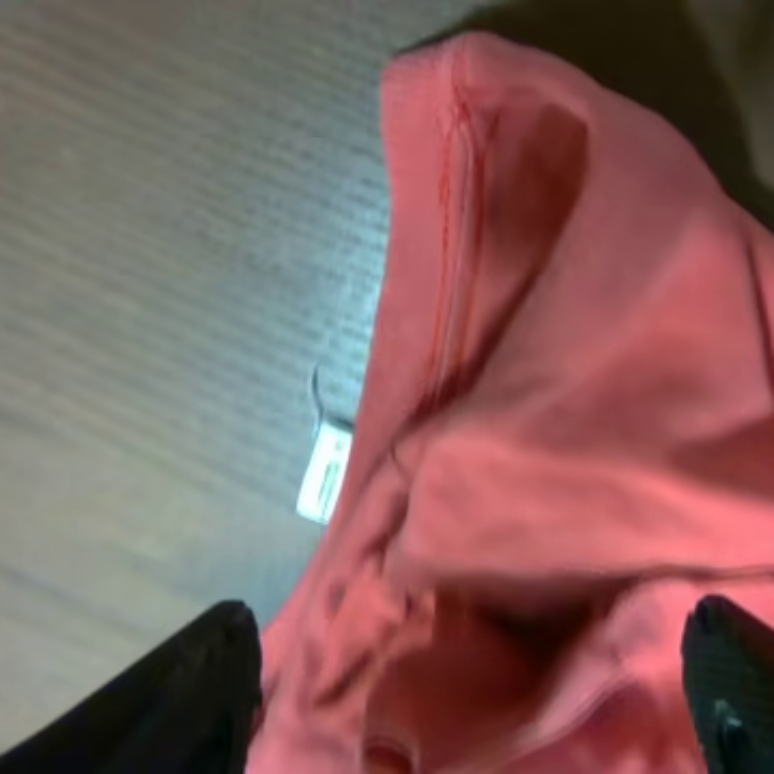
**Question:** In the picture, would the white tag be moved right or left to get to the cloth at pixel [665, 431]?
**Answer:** Right.

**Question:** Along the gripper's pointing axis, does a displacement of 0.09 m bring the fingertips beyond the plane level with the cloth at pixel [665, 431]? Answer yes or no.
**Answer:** Yes.

